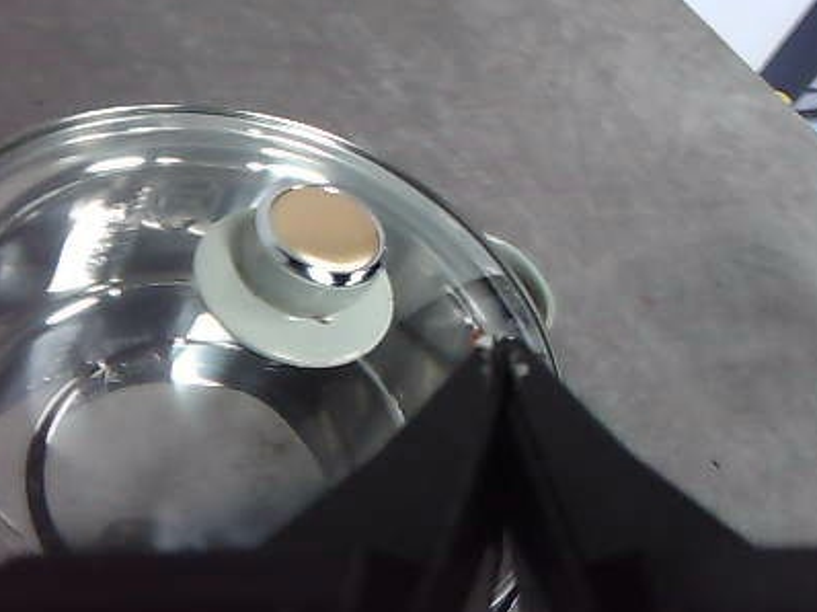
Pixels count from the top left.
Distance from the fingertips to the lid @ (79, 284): 30.2 cm.
